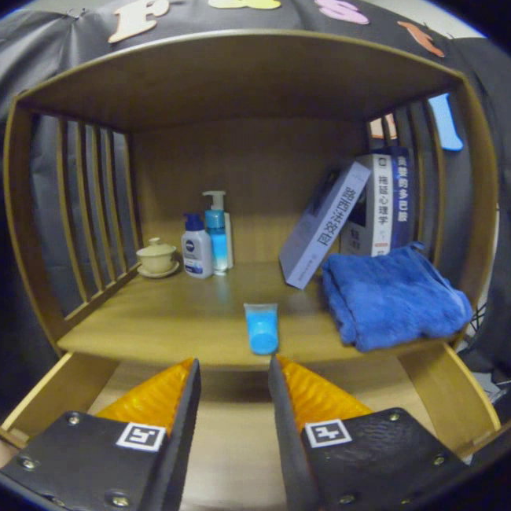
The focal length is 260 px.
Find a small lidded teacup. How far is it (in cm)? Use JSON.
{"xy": [157, 257], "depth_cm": 50.0}
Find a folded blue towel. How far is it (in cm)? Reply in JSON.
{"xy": [391, 300], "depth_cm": 24.3}
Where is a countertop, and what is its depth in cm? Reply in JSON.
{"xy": [167, 324], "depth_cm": 34.1}
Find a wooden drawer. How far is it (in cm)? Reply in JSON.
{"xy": [65, 387], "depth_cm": 25.3}
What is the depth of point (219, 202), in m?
0.498
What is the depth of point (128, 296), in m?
0.431
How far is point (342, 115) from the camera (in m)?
0.416
